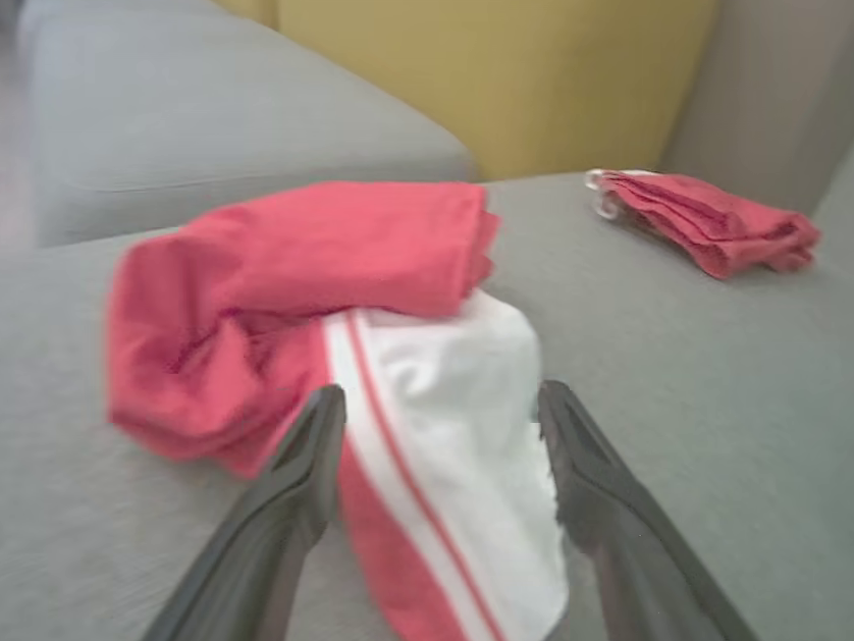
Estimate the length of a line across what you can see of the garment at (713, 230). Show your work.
Physical span ≈ 20.4 cm
Opposite edges: (599, 191), (809, 263)
Span in pixels = √((809 − 599)² + (263 − 191)²) = 222 px
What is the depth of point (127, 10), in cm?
117.5
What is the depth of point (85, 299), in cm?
28.9
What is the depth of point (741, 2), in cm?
70.1
